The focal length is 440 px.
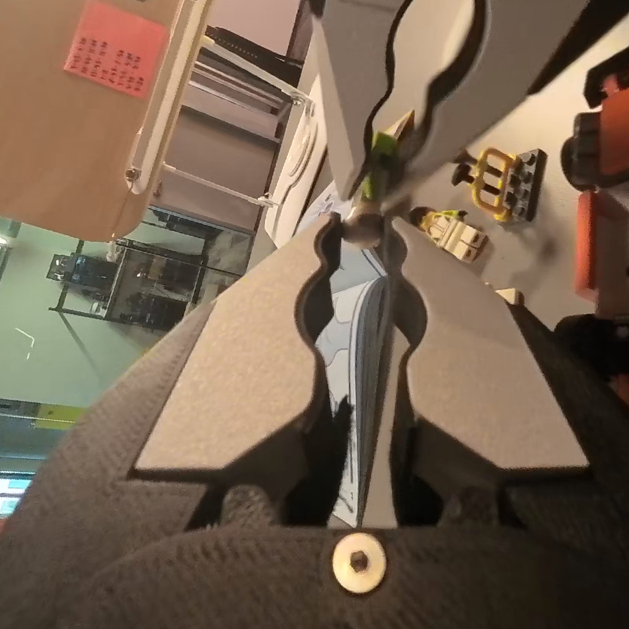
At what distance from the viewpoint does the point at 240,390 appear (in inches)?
3.14

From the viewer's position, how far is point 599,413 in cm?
6.9

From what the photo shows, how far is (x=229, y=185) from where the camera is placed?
13.611 feet

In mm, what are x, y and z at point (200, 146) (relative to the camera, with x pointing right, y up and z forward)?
(-1028, 1591, 4050)

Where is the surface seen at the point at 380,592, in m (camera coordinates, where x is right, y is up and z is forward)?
(0.008, -0.030, 0.052)

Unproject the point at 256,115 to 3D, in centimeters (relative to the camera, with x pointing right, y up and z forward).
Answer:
(-55.1, 200.2, 422.6)

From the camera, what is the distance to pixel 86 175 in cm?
45.7

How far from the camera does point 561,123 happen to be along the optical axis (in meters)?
0.161

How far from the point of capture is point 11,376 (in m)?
5.556

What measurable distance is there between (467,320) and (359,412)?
0.160 m

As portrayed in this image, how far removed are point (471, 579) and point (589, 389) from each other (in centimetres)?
4.1

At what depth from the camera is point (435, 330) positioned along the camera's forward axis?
87 mm

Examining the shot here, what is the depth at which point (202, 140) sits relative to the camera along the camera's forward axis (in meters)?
4.052

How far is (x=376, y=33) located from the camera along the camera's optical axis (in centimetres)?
10.6

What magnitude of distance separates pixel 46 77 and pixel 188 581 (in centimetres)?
53.3
